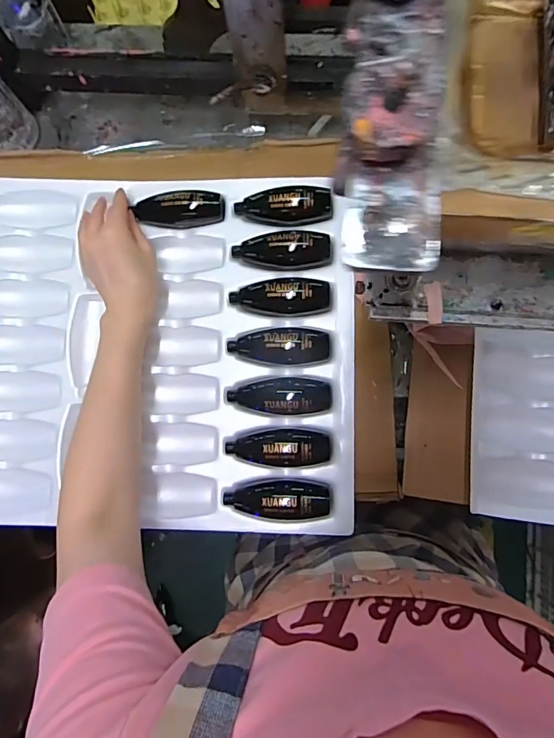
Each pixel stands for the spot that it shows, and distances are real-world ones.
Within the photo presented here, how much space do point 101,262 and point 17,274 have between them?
130 mm

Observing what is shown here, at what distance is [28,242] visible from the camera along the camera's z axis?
0.503m

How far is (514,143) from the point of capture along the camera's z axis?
0.199 meters

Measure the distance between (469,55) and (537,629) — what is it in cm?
32.1

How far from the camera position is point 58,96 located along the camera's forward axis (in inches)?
22.09

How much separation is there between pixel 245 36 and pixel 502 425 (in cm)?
43.9

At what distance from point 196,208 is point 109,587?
409 millimetres

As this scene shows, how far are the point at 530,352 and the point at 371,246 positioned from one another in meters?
0.359

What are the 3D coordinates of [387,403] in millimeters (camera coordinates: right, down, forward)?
(114, 36, 467)

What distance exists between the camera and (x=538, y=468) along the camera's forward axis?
432 mm

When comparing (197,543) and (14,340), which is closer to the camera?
(14,340)

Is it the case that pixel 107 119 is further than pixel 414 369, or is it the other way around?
pixel 107 119

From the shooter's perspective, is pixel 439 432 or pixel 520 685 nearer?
pixel 520 685

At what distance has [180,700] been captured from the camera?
8.91 inches

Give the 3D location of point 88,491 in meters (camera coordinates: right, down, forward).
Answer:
(-0.158, 0.103, 0.380)

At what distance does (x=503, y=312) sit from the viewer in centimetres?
25.3

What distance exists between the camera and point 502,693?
0.237 m

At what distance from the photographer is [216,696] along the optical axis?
229 millimetres

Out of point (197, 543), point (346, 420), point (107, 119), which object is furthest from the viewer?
point (197, 543)

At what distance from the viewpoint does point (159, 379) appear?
1.567 feet

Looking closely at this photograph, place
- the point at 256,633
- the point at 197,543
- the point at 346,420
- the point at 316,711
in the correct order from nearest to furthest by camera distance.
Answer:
the point at 316,711 < the point at 256,633 < the point at 346,420 < the point at 197,543

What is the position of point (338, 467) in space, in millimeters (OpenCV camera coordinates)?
(61, 97, 447)

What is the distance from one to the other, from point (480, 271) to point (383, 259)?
11.9cm
